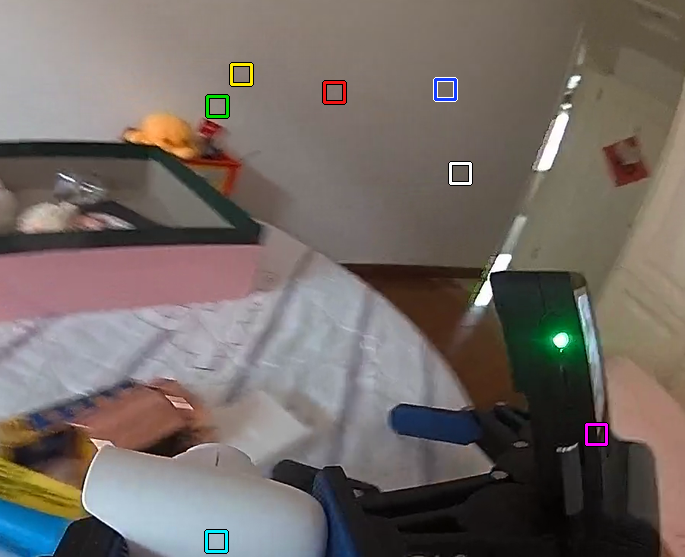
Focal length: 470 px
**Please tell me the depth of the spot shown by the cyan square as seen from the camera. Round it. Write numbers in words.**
Seven centimetres

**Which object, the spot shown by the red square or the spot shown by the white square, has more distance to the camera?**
The spot shown by the white square

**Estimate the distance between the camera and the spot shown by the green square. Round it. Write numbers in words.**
One hundred forty-six centimetres

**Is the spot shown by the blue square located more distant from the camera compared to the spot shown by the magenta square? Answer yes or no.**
Yes

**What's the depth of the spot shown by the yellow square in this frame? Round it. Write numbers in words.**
One hundred forty-six centimetres

